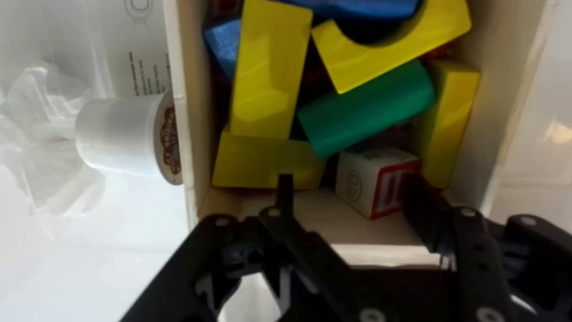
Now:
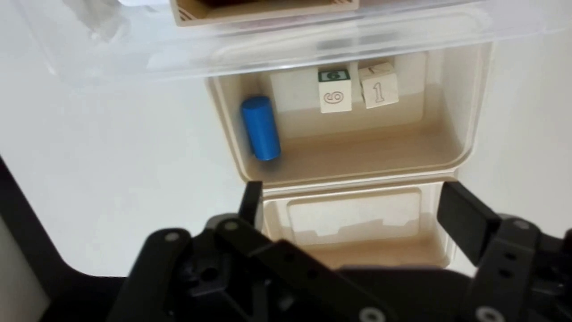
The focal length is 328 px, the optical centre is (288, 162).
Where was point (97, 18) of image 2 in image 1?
[49, 181]
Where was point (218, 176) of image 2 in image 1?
out of view
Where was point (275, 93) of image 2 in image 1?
hidden
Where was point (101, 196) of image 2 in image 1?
out of view
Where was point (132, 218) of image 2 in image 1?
out of view
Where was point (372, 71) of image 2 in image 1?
hidden
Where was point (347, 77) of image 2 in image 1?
hidden
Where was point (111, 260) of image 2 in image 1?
out of view
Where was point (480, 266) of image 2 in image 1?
on the gripper
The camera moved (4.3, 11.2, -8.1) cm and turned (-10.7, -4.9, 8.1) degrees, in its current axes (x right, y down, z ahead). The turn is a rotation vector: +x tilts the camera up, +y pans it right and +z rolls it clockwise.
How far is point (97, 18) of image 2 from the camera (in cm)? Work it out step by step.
In image 1: (49, 181)
Lens distortion: small
With the camera's turn undone = (49, 181) rotated by (10.7, 4.9, -8.1) degrees = (90, 150)
Shift in y = 150 - 18 = 132 px
Pixels from centre = 150 - 162 = -12 px
Depth = (focal length * move down - pixels from centre * move ahead) / shift = (328 * 11.2 - (-12) * (-8.1)) / 132 = (3673.6 - 97.2) / 132 = 3576.4 / 132 = 27.1 cm
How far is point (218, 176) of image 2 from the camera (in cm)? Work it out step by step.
In image 1: out of view, so can't triangulate
Estimated depth ~ 40.5 cm
